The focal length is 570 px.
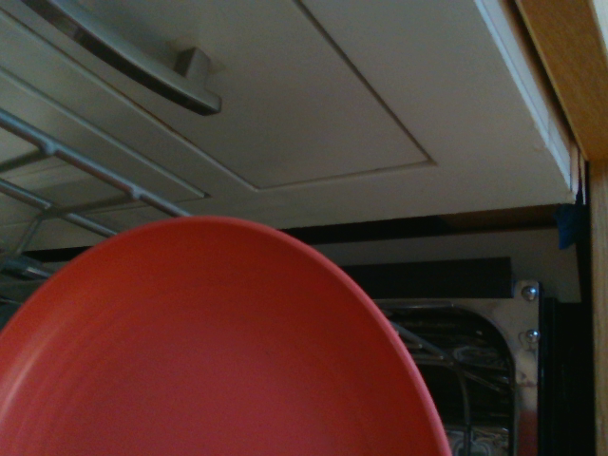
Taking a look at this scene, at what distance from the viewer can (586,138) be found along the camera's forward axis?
0.298 m

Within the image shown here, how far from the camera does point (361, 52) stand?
24.1cm

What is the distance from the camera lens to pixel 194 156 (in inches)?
14.12

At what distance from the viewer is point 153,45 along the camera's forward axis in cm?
26.3

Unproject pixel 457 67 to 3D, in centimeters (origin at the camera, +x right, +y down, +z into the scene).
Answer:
(6.2, -6.3, 23.5)

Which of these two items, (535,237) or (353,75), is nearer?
(353,75)

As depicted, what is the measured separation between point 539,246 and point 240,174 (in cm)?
19.5

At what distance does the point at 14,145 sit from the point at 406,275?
0.279 m

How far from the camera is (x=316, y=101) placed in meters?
0.280

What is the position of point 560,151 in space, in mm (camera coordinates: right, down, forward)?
(124, -35, 283)

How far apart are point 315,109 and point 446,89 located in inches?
2.65

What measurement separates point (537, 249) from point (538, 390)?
3.40 inches

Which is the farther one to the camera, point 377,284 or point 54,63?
point 377,284

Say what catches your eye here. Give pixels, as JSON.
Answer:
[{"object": "plate", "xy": [190, 361]}]

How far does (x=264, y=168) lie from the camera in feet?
1.170

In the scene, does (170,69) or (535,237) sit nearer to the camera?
(170,69)

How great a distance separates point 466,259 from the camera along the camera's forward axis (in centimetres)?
38.3

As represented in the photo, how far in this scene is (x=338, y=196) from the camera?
371 millimetres
